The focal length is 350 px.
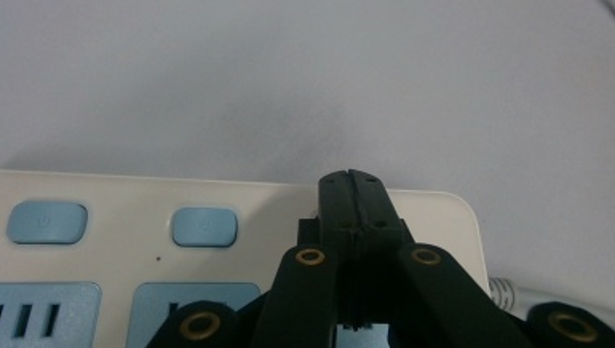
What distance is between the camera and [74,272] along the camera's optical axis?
9.4 cm

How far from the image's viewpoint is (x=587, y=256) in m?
0.157

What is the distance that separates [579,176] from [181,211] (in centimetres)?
18.9

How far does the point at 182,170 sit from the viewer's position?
14.0 cm

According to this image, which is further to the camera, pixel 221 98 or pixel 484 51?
pixel 484 51

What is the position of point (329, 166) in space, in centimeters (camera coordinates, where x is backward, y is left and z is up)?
(-15.2, -1.0, 0.3)

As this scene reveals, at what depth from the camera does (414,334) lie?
0.065m

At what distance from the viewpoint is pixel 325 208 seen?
8.6cm

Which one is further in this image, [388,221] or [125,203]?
[125,203]

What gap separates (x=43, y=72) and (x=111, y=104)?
1.19 inches

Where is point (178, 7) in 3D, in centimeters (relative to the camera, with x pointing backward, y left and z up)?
(-16.7, 6.2, 7.9)

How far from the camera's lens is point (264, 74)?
0.533 ft

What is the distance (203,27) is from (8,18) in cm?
7.9

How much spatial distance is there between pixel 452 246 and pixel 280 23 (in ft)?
0.431

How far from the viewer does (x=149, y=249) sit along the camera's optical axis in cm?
9.9

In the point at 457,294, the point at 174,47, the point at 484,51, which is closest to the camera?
the point at 457,294

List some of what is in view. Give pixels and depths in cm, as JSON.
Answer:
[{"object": "blue switch button", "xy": [205, 227], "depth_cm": 10.3}, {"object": "socket", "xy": [154, 302], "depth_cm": 9.4}]

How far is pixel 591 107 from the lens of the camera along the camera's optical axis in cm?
19.0
